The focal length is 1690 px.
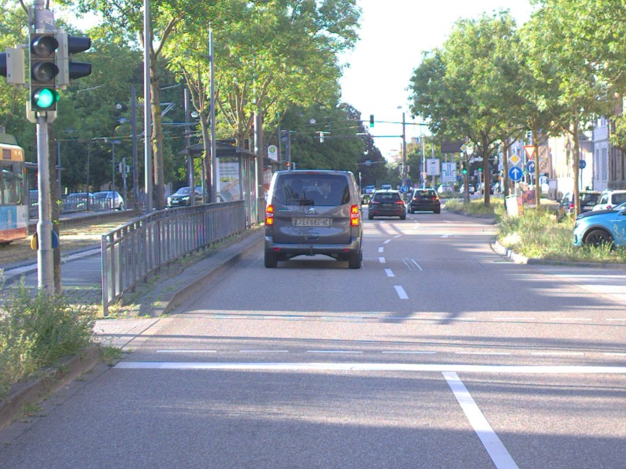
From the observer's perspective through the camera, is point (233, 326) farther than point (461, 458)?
Yes

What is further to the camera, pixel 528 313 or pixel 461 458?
pixel 528 313

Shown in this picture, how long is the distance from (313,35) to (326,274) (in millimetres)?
28530

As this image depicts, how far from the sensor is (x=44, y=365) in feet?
40.7

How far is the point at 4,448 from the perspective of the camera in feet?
32.4

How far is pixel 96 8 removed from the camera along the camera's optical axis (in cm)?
3045

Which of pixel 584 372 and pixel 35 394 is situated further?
pixel 584 372

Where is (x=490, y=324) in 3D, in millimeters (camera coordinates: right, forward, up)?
(2031, 19263, -1027)

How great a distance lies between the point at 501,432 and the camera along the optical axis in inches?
426

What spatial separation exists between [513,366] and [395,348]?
175 cm

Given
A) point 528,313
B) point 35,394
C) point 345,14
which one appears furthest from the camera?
point 345,14

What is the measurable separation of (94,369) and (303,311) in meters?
7.42

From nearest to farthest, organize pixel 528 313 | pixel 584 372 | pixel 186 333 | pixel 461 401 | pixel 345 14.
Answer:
pixel 461 401 → pixel 584 372 → pixel 186 333 → pixel 528 313 → pixel 345 14

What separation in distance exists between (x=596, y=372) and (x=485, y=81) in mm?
59074

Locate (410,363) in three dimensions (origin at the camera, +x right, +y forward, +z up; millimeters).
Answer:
(877, 15122, -1153)

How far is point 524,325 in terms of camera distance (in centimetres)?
1918

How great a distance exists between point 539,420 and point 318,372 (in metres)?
3.27

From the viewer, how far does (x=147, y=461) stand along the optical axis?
9543 mm

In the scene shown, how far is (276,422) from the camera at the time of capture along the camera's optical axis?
11.2m

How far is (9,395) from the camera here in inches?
406

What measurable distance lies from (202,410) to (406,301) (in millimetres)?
11266

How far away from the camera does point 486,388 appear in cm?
1329

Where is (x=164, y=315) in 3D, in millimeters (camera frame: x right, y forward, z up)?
(-1766, 20092, -956)
